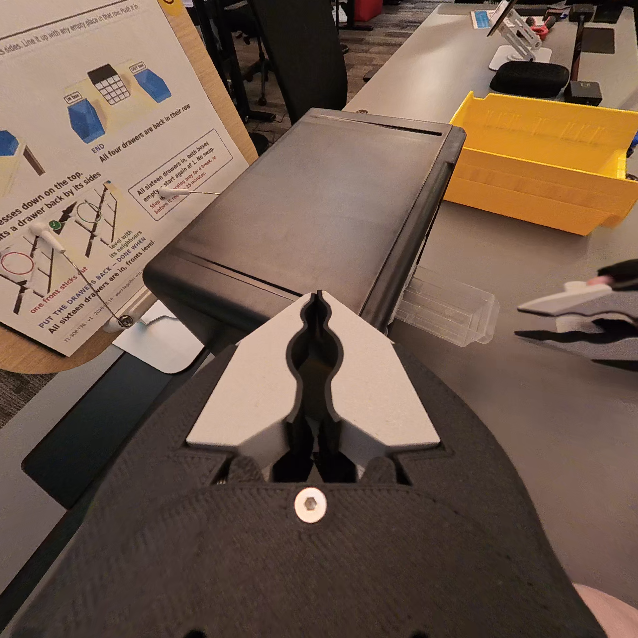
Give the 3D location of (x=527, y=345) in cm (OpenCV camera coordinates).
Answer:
(27.9, 3.5, 35.8)

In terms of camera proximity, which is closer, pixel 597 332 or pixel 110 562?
pixel 110 562

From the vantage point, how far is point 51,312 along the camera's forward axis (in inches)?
8.53

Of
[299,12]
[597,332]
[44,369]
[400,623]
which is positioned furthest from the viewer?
[299,12]

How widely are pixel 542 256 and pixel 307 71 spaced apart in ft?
2.862

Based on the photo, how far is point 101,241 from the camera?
236 mm

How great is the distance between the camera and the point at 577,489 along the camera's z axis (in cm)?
27.3

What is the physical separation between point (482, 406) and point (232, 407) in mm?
341

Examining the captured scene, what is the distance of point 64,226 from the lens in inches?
8.53

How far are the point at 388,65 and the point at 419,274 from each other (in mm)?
1013

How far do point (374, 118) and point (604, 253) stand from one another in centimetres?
44.4

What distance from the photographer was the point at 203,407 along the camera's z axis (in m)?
0.074

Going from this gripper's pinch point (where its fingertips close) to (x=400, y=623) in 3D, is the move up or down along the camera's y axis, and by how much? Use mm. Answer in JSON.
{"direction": "down", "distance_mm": 57}

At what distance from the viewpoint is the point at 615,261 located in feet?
1.374

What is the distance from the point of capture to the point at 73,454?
0.322 m

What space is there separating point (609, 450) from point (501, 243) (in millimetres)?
316

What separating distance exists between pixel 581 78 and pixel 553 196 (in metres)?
0.787

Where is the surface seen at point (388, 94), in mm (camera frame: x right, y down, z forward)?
(218, -704, 840)

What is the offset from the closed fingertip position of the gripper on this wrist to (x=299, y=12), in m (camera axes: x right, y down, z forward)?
(-0.057, -0.871, 0.621)

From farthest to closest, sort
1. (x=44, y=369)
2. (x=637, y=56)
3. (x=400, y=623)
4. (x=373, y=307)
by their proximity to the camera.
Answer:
(x=637, y=56), (x=44, y=369), (x=373, y=307), (x=400, y=623)

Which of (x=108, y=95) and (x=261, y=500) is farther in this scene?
(x=108, y=95)

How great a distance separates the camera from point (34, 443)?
33.1 cm

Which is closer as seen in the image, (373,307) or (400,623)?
(400,623)

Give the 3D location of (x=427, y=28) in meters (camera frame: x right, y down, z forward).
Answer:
(0.461, -1.228, 1.133)

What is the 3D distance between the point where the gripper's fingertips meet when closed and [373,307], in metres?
0.033

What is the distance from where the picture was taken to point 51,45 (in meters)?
0.194

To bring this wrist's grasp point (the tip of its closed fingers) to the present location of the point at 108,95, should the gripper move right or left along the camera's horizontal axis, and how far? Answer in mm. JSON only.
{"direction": "left", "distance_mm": 176}
